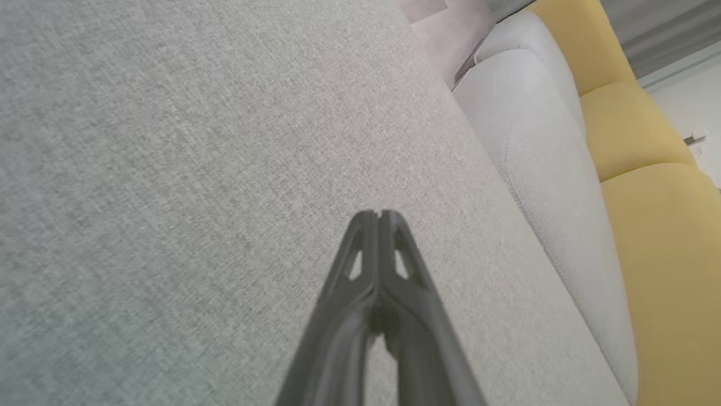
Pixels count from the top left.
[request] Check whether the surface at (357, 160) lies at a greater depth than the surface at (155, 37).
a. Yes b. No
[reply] a
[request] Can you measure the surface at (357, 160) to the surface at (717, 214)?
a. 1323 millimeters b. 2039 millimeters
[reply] a
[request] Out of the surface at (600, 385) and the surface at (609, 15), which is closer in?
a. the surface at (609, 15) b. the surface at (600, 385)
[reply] b
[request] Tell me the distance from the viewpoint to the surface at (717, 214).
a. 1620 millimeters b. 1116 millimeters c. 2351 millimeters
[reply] b
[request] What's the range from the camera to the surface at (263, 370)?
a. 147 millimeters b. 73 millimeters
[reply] a
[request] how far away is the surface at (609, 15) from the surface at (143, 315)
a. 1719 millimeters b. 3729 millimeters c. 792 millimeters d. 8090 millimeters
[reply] b
